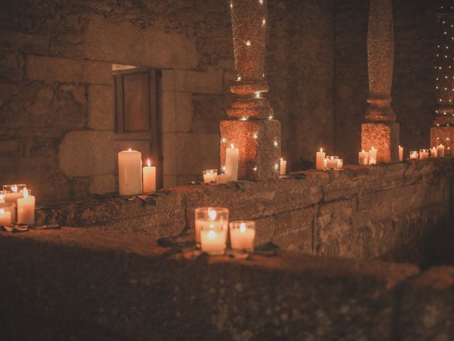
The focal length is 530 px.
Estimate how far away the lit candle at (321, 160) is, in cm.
474.2
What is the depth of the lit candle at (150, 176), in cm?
333.4
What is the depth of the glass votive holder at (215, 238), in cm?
182.7
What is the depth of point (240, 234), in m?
1.911
